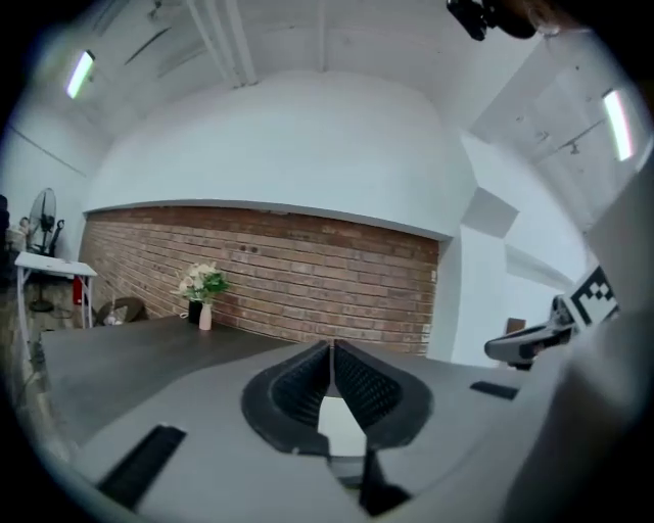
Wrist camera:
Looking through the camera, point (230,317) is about 30 in away.
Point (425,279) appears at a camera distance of 32 in.
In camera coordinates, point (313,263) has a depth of 32 in.
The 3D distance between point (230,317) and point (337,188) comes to 36 in.
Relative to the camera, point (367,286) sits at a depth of 31 in.
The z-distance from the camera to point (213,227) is 33 in.
